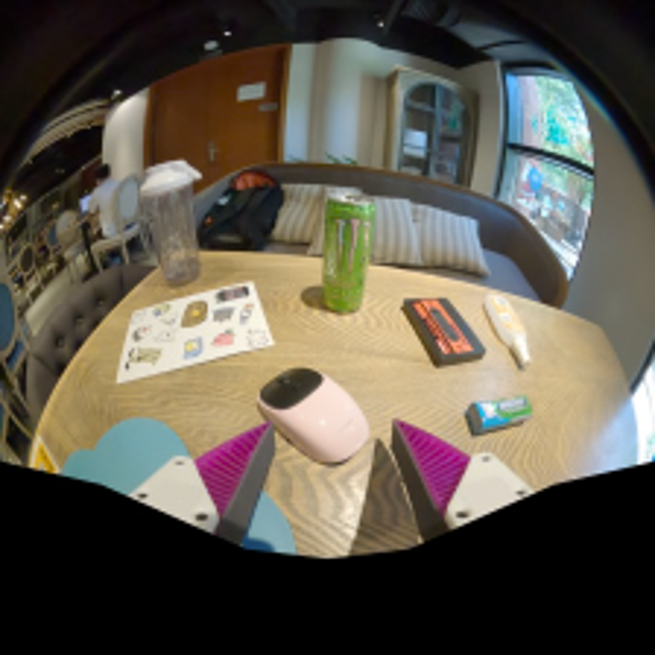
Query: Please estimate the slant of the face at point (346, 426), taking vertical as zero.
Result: 63 deg
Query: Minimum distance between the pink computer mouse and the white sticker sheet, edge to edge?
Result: 6.7 cm
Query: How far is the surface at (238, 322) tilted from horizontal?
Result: 1 deg
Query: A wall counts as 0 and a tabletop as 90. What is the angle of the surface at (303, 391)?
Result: 76 deg
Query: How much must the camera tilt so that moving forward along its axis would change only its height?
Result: 49 deg
